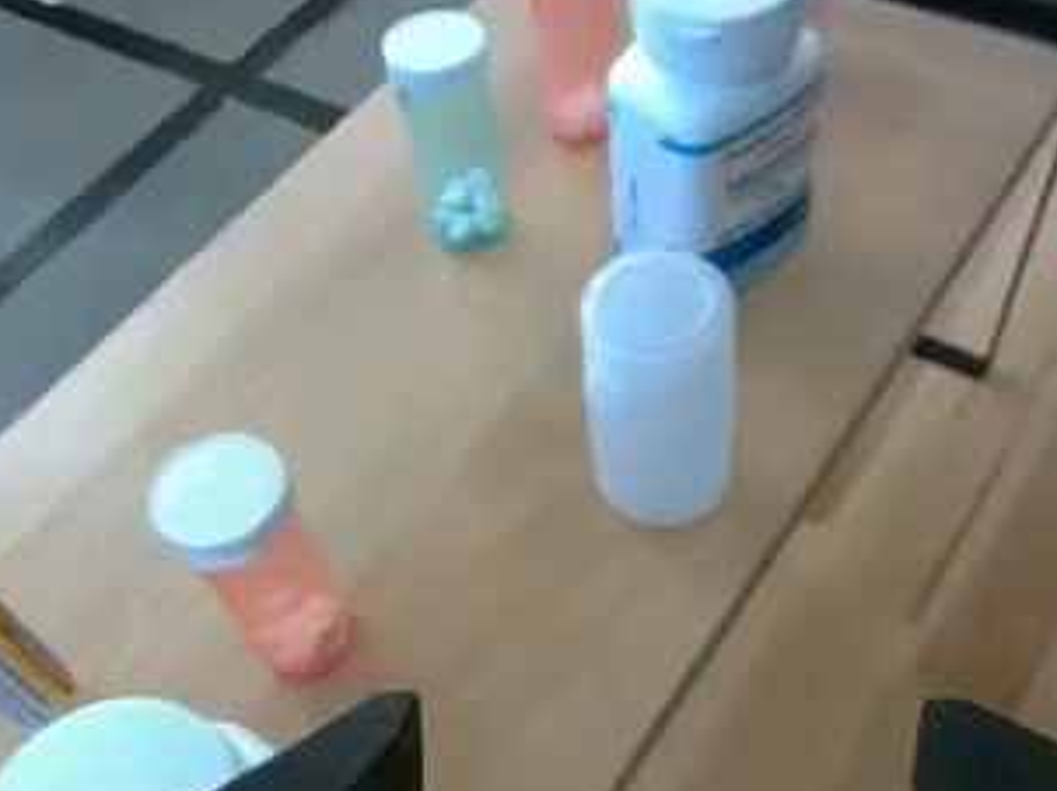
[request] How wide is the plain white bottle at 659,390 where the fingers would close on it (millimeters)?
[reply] I'd put it at 33 millimeters.
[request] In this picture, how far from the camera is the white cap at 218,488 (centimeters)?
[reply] Its depth is about 21.5 centimeters.
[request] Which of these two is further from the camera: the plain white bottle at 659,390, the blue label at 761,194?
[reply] My answer is the blue label.
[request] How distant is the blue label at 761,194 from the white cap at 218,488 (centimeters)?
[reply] Estimated: 15.8 centimeters.
